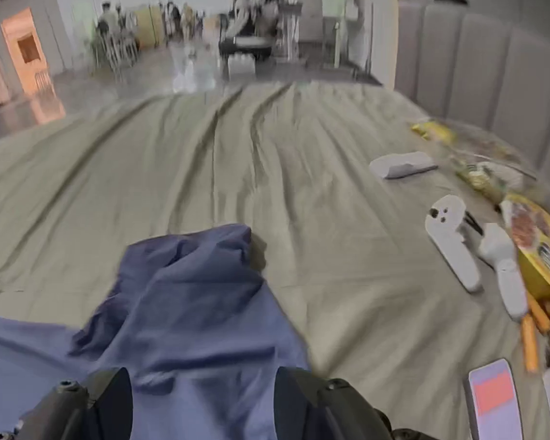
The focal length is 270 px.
What's the range from the camera to the surface at x=43, y=386, in m? 0.166
Tell me the distance from the viewpoint to the surface at x=221, y=239. Answer in m. 0.307
Please determine how far apart the surface at x=442, y=299 and the surface at x=221, y=239 are. Answer in m. 0.272
What distance separates the surface at x=258, y=80 from the camera, in m? 2.721
Please report the distance between the lens and the surface at x=442, y=299. Answer in m. 0.284
